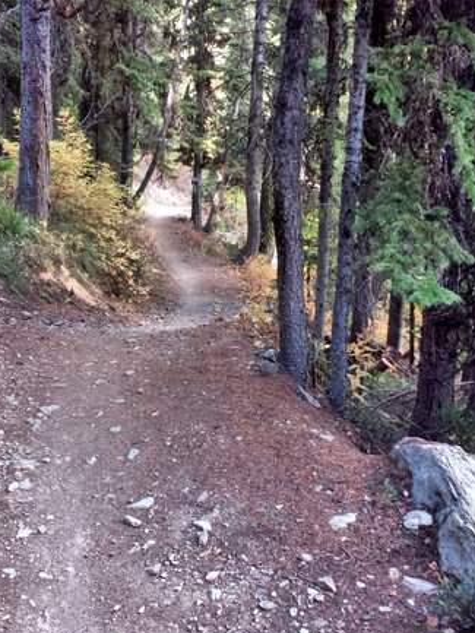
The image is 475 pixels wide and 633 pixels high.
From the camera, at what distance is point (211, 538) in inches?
166

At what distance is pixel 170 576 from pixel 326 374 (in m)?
4.47

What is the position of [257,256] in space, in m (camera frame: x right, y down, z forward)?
(0.67, -1.99, 20.28)

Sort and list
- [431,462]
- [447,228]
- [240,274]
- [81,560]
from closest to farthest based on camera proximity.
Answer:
1. [81,560]
2. [431,462]
3. [447,228]
4. [240,274]

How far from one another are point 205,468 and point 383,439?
2719 mm

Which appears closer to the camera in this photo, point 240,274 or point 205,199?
point 240,274

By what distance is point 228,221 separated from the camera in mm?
31864

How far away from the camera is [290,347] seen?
22.7 ft

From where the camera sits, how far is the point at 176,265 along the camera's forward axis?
19.2 metres

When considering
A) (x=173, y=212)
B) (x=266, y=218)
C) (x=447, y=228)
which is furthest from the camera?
(x=173, y=212)

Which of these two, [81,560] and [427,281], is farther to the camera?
[427,281]

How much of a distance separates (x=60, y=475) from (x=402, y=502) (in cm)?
268

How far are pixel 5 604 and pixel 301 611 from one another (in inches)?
70.1

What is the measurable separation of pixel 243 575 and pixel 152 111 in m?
13.5

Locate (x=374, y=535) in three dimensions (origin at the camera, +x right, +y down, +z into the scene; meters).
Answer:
(0.97, 1.56, 4.37)

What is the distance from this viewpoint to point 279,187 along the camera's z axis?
21.1 ft

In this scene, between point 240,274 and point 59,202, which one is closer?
point 59,202

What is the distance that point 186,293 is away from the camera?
629 inches

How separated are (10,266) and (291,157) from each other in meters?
4.67

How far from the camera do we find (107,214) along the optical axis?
12.4 m

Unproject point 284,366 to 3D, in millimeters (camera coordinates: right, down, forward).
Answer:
(529, 567, 6970)

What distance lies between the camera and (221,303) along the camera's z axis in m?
15.4

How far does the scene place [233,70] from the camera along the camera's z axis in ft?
69.7
